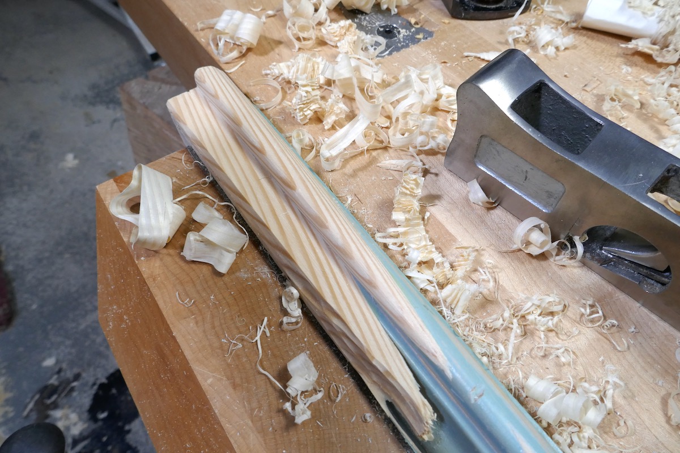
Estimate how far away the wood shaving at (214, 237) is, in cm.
20.2
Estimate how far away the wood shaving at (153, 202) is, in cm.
20.6
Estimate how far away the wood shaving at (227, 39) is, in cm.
27.5
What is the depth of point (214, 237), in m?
0.195
